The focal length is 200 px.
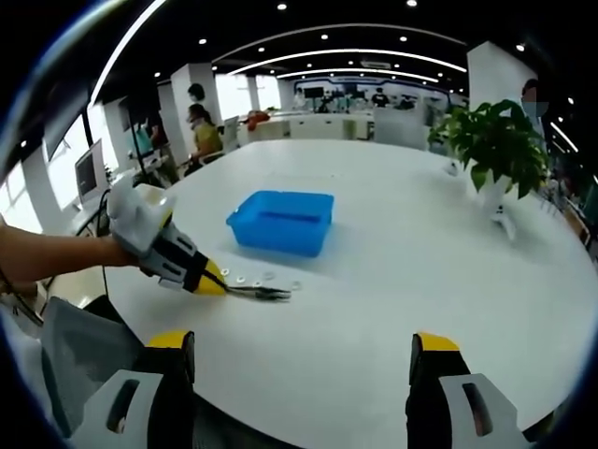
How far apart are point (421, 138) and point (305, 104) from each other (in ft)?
15.005

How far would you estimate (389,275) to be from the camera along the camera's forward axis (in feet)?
0.875

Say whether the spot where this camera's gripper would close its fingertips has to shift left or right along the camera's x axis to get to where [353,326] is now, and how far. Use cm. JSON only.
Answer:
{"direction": "right", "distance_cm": 5.8}

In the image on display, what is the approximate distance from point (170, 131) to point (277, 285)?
500.2 centimetres

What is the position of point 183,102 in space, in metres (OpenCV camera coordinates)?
(-2.435, -2.820, 2.798)

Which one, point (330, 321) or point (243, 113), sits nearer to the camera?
point (330, 321)

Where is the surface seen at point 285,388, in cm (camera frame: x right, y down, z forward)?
(-1.7, 15.6, 16.3)

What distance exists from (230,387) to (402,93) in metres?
6.207

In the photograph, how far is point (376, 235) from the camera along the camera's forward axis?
13.35 inches

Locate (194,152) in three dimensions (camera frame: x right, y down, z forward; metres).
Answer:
(-1.108, -0.893, 1.695)

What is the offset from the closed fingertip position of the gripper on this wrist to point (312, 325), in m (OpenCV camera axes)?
(0.009, 0.043, 0.096)

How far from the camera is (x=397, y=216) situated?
1.244ft

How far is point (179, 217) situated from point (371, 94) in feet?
19.436

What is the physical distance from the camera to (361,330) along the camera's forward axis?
20.9 centimetres

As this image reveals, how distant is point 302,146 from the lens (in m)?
0.898

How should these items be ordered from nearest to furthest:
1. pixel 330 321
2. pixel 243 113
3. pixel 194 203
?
pixel 330 321
pixel 194 203
pixel 243 113

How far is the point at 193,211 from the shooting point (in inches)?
18.93

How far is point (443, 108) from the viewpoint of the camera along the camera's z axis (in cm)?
329.6

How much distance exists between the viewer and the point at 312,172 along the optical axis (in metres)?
0.597

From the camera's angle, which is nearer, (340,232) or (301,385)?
(301,385)

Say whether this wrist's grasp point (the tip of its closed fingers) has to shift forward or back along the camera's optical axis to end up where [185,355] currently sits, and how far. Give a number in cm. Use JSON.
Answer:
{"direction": "back", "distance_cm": 5.2}

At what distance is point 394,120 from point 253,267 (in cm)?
163.2

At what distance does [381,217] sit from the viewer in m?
0.381

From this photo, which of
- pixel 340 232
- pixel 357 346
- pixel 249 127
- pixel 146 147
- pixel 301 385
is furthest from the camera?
pixel 249 127

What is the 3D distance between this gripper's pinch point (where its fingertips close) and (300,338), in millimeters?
100

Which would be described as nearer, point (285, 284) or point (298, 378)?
point (298, 378)

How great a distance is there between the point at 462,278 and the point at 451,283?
1.13 inches
